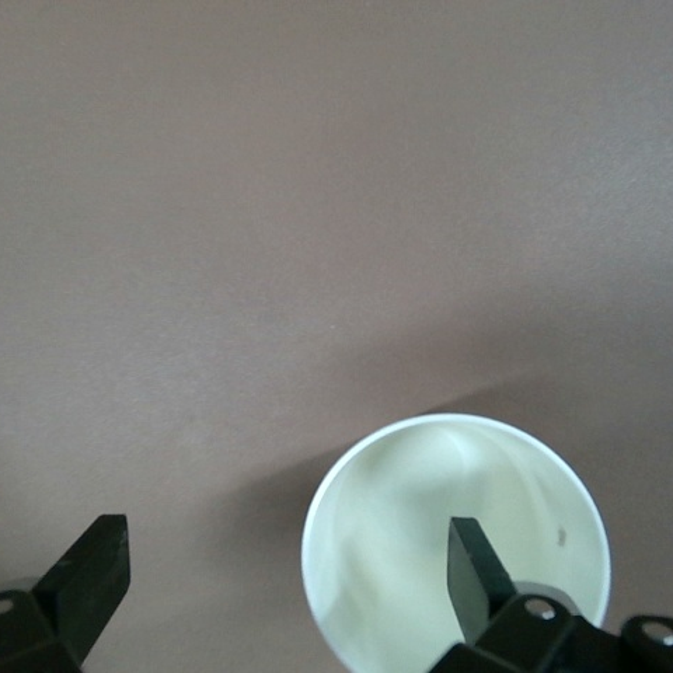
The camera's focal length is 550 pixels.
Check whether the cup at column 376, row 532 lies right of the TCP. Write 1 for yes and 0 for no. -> 1
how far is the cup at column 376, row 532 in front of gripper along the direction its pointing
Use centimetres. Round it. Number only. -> 5
